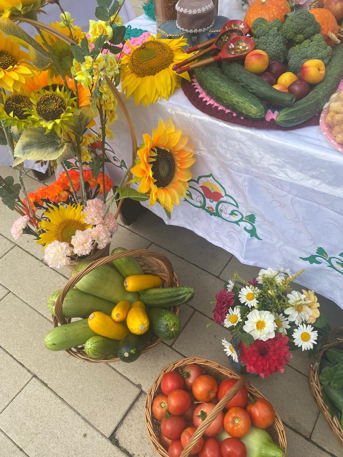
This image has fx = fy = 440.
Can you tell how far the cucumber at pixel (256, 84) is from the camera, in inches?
That's 45.6 inches.

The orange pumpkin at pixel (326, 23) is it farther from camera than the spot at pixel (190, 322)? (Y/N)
N

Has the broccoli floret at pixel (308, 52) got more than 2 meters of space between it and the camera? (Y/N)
N

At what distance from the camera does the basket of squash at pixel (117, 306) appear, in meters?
Roughly 1.512 meters from the viewpoint.

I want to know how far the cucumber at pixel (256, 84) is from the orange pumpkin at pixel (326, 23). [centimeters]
About 28.8 centimeters.

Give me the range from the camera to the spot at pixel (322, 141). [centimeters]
The spot at pixel (322, 141) sits about 112.2 centimeters away.

